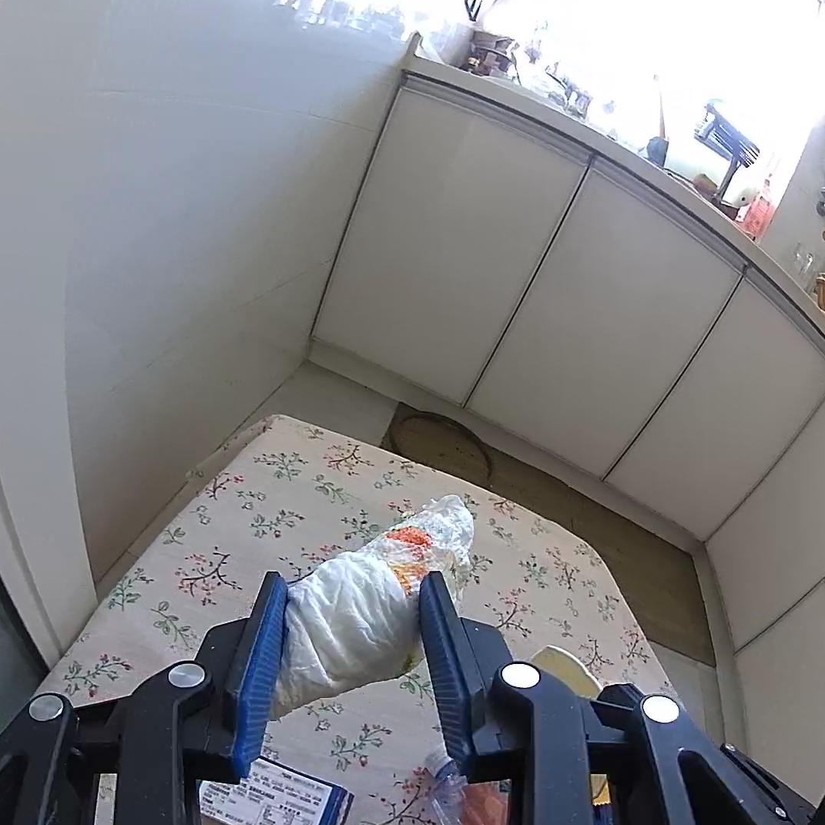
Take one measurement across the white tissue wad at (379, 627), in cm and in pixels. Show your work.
Physical size ≈ 3.6 cm
Edges: (338, 555), (405, 672)
Size in the image = √((405 - 338)² + (672 - 555)²) = 135 px
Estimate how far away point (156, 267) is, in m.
0.42
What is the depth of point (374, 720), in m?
0.33
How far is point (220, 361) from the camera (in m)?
0.69
